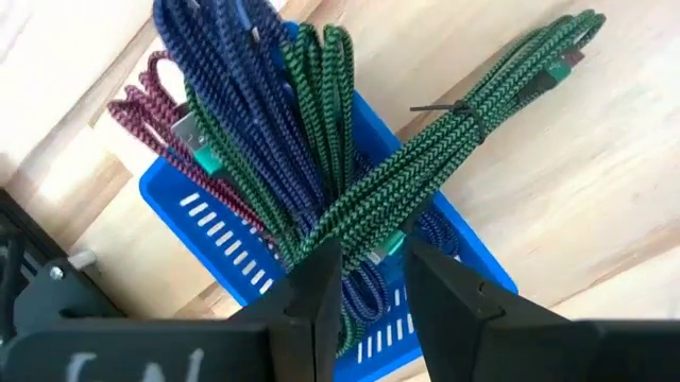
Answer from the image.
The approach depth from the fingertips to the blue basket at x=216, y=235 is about 0.073 m.
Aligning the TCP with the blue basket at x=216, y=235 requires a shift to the left.
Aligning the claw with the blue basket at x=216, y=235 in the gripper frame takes 0.080 m to the left and 0.030 m down.
